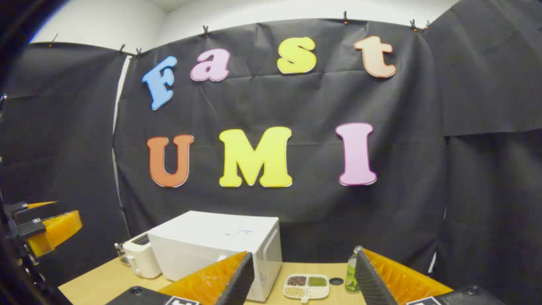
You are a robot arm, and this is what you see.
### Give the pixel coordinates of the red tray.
There isn't a red tray in this view.

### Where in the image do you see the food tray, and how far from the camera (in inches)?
(306, 286), 23.4 inches

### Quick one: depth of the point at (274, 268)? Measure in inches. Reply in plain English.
It's roughly 26.4 inches from the lens.

